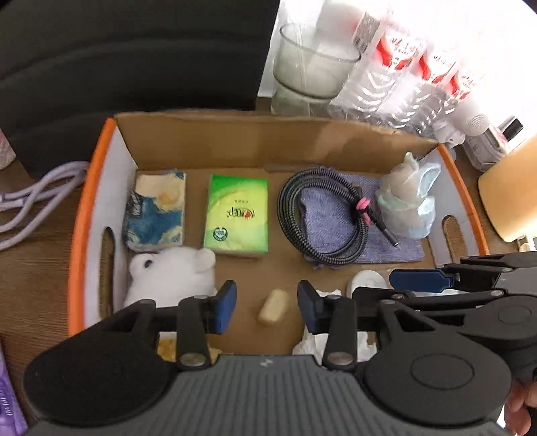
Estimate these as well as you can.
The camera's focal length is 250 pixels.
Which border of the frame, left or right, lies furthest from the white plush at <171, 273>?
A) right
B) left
A
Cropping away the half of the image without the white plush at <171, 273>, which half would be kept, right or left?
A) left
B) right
A
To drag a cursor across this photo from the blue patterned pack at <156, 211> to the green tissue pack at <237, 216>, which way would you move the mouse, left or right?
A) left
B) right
B
